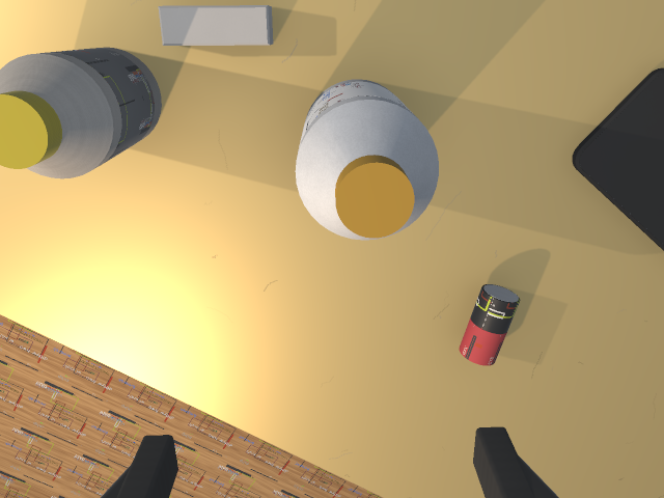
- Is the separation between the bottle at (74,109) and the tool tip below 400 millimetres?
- yes
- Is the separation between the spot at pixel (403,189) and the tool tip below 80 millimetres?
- no
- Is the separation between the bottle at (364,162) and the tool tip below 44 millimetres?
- no
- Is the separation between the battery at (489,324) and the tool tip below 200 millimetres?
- no
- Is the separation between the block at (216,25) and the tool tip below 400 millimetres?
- yes
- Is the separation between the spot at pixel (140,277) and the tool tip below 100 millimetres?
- no
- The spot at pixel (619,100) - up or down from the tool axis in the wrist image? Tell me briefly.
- In the picture, up.
